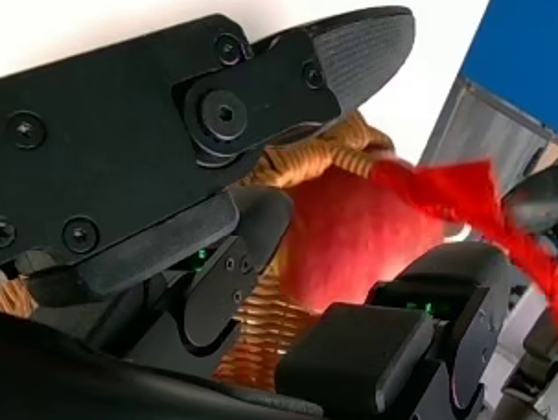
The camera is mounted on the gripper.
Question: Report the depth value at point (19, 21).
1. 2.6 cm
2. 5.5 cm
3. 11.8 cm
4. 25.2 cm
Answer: 4

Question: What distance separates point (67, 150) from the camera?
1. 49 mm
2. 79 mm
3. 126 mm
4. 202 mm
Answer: 2

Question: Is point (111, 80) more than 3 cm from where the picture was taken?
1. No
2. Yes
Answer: 2

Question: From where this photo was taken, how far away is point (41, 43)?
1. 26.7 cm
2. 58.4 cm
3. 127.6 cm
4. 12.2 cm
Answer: 1

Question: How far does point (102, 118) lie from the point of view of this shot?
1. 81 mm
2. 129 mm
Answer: 1

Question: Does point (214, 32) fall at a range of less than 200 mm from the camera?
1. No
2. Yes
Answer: 2

